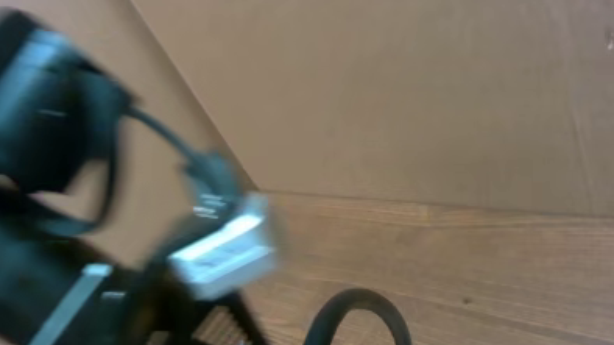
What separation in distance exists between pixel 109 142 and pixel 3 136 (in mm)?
44

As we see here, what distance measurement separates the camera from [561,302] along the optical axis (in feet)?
1.743

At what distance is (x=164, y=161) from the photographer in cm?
103.1

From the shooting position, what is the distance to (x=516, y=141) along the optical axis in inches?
23.55

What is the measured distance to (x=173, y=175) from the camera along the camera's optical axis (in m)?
1.046

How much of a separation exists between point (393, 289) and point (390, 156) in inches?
7.82

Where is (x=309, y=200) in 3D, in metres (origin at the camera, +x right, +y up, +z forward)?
(0.005, -0.054, 0.958)

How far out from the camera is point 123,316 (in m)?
0.223

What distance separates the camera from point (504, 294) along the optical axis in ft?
1.897

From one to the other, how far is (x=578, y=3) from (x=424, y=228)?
36.9cm

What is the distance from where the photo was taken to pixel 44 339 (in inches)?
8.31

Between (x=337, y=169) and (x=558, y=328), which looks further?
(x=337, y=169)

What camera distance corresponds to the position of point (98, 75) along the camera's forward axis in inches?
8.74

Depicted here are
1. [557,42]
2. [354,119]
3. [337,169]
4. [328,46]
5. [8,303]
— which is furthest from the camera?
[337,169]

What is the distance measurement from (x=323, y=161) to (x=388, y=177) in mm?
130

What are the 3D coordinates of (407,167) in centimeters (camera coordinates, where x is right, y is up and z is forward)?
(14.9, 0.6, 74.8)

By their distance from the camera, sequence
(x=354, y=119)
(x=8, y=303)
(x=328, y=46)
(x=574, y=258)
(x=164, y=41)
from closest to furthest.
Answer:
(x=8, y=303) < (x=574, y=258) < (x=328, y=46) < (x=354, y=119) < (x=164, y=41)

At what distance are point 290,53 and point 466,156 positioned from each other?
0.286m

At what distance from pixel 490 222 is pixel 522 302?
14.5 cm

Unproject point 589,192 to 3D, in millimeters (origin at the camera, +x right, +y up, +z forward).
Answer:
(330, -24, 581)

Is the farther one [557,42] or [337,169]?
[337,169]

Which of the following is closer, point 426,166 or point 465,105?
point 465,105

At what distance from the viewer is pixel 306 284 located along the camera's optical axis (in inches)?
30.36
